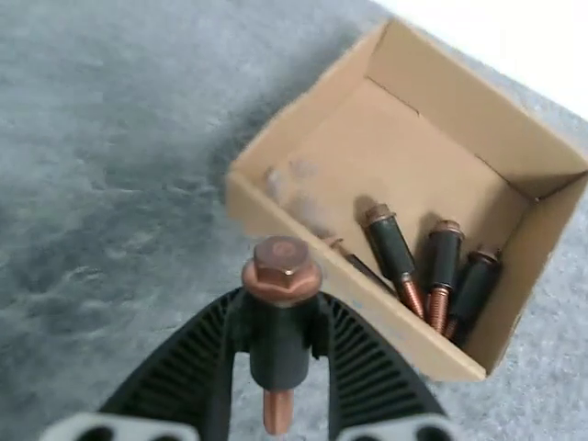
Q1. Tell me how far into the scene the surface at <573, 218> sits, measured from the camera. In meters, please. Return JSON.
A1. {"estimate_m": 0.299}

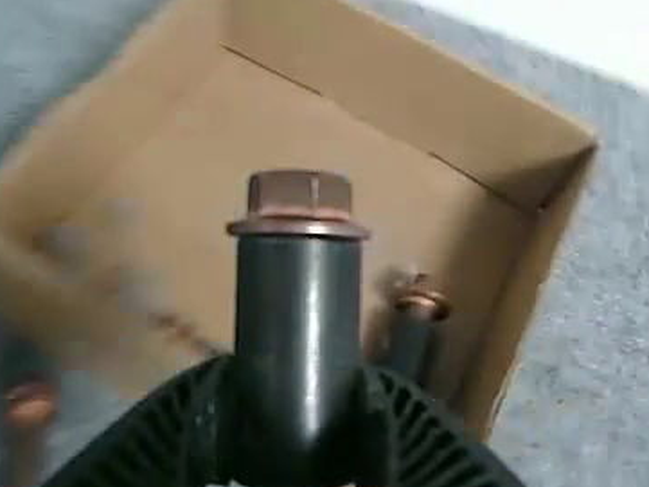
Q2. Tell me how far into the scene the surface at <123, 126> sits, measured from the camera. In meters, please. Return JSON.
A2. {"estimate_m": 0.293}

